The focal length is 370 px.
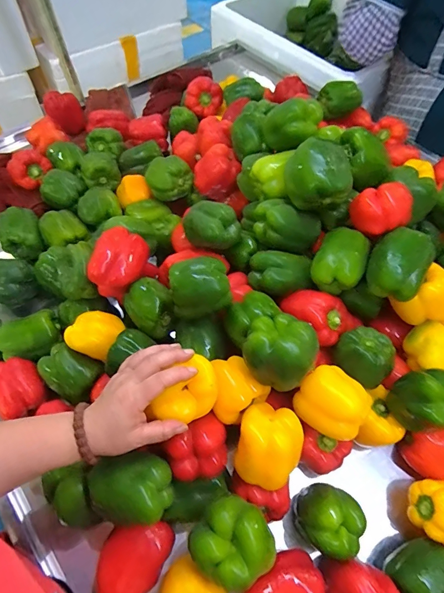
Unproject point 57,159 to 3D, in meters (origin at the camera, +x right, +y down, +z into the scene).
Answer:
(-0.372, -0.309, 0.827)

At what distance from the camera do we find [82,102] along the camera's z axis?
982 mm

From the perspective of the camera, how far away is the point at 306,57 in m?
1.144

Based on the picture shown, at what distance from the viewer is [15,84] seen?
1.197 m

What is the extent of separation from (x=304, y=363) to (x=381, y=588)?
260 millimetres

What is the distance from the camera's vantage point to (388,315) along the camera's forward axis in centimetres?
56.3

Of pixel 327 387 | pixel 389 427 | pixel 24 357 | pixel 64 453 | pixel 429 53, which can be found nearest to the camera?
pixel 64 453

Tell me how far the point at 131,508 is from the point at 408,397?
35.8 cm

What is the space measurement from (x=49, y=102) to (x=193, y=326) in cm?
68.7

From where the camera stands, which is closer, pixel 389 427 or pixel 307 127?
pixel 389 427

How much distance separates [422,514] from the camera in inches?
17.74

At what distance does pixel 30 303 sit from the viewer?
27.48 inches

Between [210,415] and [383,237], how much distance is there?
33.0 cm

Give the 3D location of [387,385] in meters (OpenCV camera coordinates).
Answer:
(0.240, 0.128, 0.529)

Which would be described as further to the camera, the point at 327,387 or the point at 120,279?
the point at 120,279

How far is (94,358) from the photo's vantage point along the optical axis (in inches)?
21.38

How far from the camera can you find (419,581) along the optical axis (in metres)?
0.407

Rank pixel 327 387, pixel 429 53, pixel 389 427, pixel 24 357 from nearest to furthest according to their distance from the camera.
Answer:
pixel 327 387 < pixel 389 427 < pixel 24 357 < pixel 429 53

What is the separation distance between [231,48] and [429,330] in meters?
1.044

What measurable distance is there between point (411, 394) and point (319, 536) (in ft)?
0.663

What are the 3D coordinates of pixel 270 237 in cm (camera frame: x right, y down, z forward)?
(7.1, -8.6, 53.7)

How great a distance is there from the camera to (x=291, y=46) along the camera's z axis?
1133 millimetres

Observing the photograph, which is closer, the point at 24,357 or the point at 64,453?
the point at 64,453
